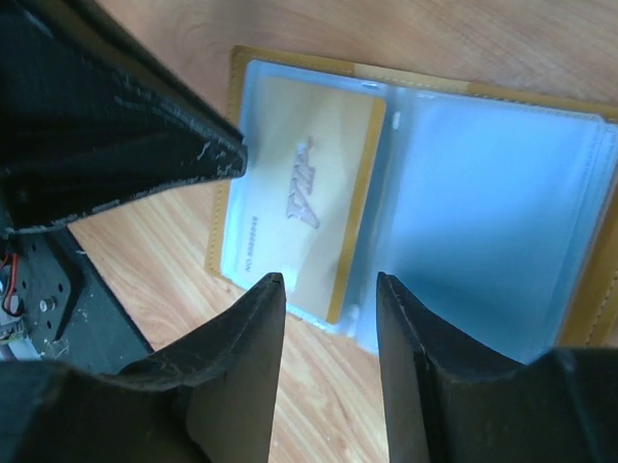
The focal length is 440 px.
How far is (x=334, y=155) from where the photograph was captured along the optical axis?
0.159 meters

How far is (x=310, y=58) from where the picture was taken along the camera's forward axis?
168 millimetres

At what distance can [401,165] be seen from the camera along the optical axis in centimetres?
14.5

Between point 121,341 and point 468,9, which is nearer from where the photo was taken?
point 468,9

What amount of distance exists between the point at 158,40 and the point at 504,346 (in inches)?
8.08

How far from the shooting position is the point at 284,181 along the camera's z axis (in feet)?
0.569

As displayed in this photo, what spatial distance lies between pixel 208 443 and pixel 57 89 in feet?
0.358

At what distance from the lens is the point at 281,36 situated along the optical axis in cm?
17.5

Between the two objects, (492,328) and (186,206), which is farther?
(186,206)

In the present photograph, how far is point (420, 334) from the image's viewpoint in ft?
0.294

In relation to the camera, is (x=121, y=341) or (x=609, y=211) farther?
(x=121, y=341)

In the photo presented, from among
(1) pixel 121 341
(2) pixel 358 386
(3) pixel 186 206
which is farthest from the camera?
(1) pixel 121 341

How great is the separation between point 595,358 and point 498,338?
0.352 feet

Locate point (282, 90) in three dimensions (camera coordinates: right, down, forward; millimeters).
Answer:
(-10, -54, 169)

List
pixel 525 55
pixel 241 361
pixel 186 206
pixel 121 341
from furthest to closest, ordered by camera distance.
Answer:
pixel 121 341 > pixel 186 206 > pixel 525 55 > pixel 241 361

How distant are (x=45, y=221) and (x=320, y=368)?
11.9 cm

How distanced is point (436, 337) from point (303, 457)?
14.8 cm

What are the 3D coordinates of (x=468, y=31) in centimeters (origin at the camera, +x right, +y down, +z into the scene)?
(4.9, -6.2, 13.3)

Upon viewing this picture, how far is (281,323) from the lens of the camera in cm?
14.2

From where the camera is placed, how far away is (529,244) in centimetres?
12.2

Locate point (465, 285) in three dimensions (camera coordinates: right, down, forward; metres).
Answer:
(0.049, 0.017, 0.136)

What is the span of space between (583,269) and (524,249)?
1.6cm

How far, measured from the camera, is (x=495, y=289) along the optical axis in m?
0.130
